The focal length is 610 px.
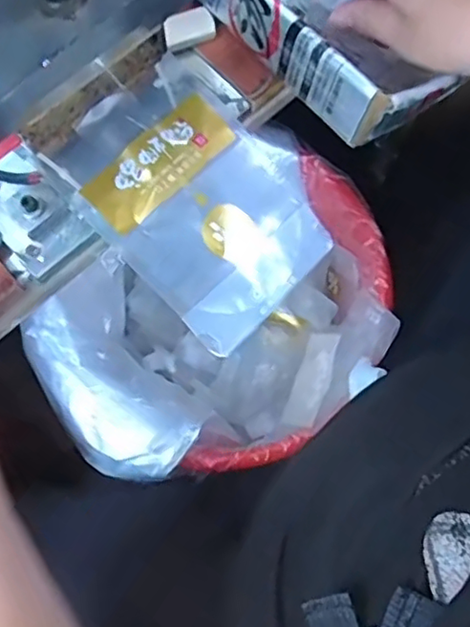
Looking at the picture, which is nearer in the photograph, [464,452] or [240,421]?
[464,452]

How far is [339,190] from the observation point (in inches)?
25.31

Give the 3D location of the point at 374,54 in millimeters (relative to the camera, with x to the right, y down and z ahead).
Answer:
(98, -182, 430)

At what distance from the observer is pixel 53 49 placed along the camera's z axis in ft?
0.93

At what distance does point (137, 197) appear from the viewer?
360 millimetres

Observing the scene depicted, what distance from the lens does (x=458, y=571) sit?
11.51 inches

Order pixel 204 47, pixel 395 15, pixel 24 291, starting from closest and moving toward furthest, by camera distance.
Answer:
pixel 395 15 → pixel 24 291 → pixel 204 47

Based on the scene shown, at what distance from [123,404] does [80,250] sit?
0.18 m

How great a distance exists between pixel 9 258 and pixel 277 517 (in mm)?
254

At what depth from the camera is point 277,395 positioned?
0.65 metres

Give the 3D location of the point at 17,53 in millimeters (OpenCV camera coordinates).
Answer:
(-103, -123, 282)

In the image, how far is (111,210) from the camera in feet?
1.18

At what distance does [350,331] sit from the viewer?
25.44 inches

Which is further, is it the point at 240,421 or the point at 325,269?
the point at 325,269

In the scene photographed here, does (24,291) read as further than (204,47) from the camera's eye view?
No

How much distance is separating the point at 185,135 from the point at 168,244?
0.07 metres

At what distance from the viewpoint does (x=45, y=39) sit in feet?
0.93

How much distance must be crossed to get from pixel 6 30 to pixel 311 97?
0.21 m

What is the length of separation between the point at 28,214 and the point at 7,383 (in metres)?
0.52

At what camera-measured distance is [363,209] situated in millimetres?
638

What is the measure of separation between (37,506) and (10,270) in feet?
0.87

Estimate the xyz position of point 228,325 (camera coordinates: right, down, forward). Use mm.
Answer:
(-4, 7, 358)

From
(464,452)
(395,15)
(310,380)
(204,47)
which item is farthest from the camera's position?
(310,380)
